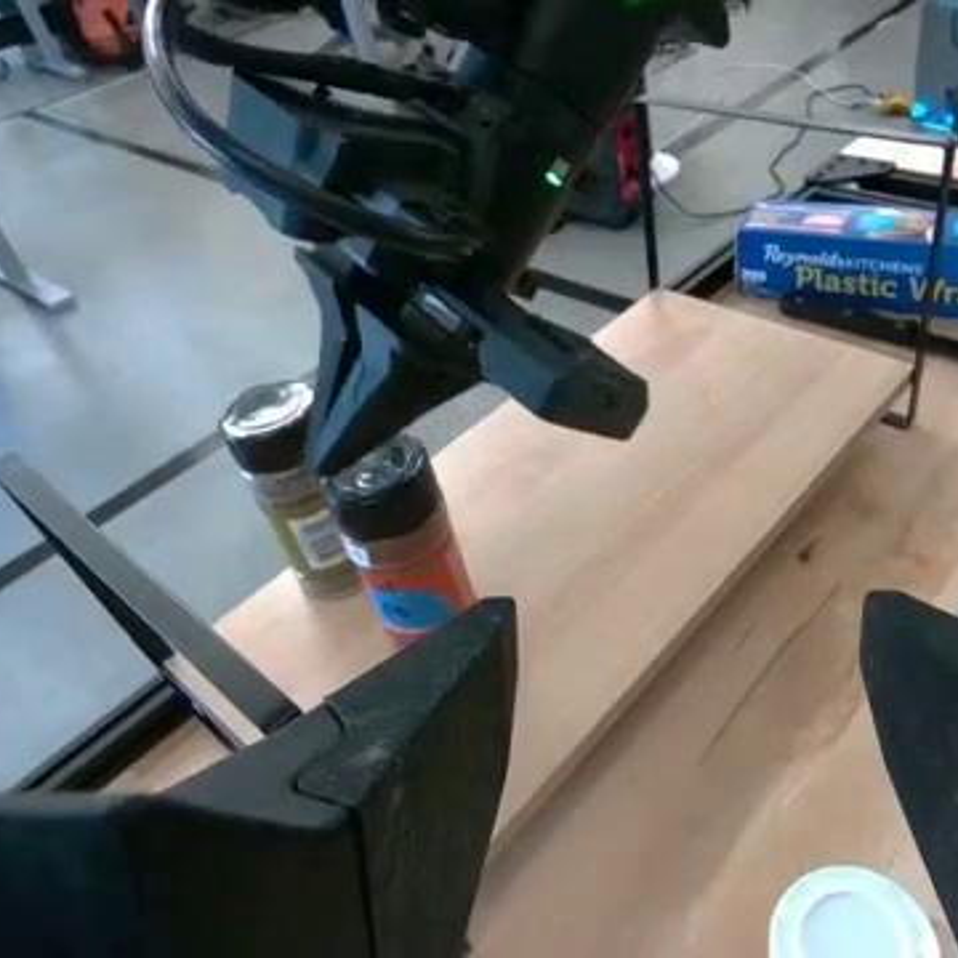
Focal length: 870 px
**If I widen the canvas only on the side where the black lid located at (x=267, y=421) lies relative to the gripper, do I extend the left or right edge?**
Left.

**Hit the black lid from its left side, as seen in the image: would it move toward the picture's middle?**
Yes.

